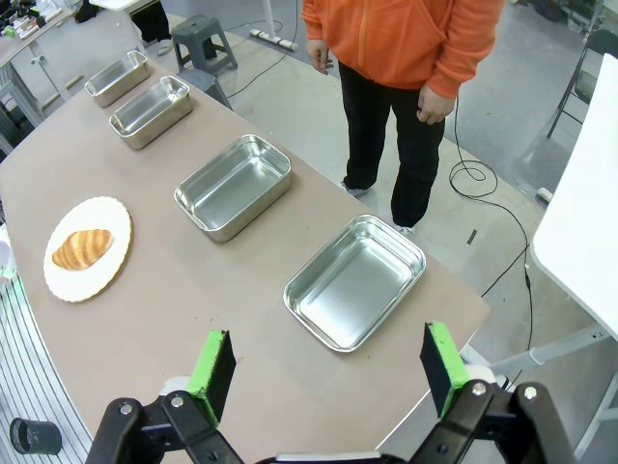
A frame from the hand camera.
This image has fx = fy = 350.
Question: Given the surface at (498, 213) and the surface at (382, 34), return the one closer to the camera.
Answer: The surface at (382, 34).

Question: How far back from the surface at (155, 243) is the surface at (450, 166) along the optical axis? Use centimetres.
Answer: 115.9 cm.

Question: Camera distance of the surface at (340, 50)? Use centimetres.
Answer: 79.3 cm.

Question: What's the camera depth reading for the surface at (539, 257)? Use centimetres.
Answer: 51.3 cm.

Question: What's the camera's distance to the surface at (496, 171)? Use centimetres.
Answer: 170.6 cm.

